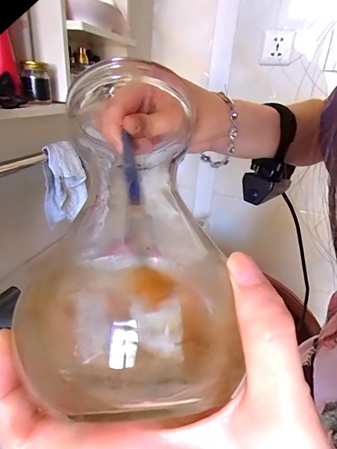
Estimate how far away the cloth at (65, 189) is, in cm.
49.4
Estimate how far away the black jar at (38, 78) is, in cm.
40.1
